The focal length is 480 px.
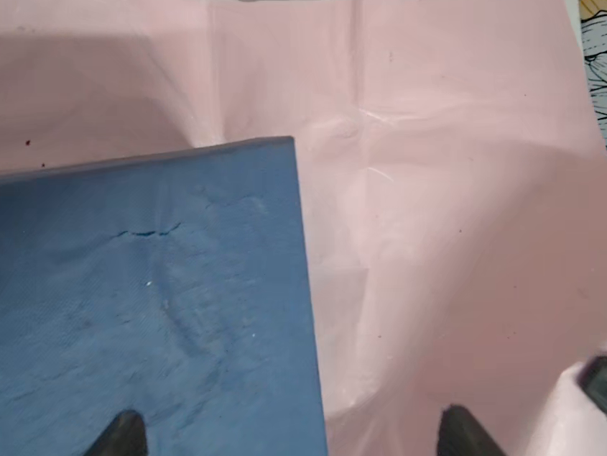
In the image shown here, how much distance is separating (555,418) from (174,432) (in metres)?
0.15

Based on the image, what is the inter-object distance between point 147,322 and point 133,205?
0.111 ft

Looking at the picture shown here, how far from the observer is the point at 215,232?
0.542ft

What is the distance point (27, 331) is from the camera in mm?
130

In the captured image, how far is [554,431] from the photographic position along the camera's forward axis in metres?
0.21

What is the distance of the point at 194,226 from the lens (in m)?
0.16

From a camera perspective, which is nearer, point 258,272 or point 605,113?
point 258,272

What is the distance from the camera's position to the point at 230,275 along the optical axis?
17.0 cm

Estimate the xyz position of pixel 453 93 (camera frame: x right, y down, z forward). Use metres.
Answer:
(0.080, -0.068, 0.255)

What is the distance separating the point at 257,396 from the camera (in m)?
0.18

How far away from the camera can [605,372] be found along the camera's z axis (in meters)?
0.20

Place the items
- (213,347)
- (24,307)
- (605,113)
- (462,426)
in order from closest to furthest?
(462,426) < (24,307) < (213,347) < (605,113)

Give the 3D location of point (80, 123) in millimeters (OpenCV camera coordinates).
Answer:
(-96, -43, 203)

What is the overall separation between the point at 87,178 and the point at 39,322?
3.8 cm

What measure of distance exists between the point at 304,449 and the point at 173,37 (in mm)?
178

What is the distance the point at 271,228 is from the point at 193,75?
0.324 feet

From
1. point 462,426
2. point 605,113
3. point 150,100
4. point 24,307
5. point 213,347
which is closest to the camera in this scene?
point 462,426

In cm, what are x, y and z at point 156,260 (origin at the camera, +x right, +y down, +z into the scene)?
(-4.6, 0.8, 15.2)

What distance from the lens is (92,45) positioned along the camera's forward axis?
0.20m

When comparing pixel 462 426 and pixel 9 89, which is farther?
pixel 9 89

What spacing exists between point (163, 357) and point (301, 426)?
0.07 m

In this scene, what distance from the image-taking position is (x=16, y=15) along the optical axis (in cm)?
18.1

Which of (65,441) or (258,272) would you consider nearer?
(65,441)
